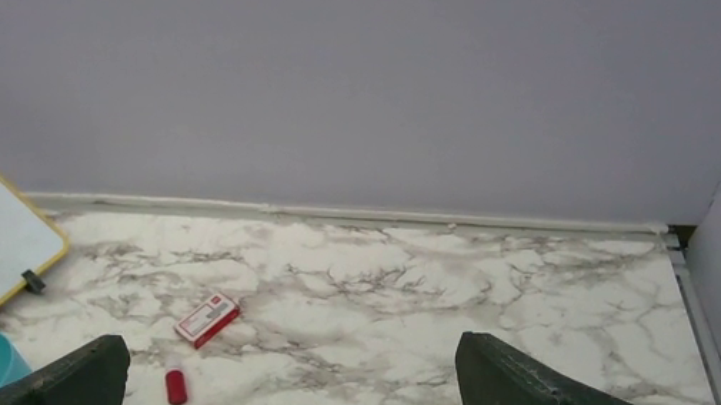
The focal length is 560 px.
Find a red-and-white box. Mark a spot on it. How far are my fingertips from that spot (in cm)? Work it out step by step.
Where the fingertips would meet: at (290, 344), depth ≈ 14.9 cm
Red-and-white box: at (217, 311), depth ≈ 65.7 cm
Forward = object depth - fingertip depth = 65.7 - 14.9 = 50.8 cm
Right of the fingertips ≈ -10.9 cm
Down from the fingertips ≈ 2.4 cm
Total distance = √(forward² + right² + down²) = √(50.8² + (-10.9)² + 2.4²) = 52.0 cm
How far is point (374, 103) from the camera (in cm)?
66.4
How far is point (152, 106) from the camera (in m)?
0.722
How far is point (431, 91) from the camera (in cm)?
64.0
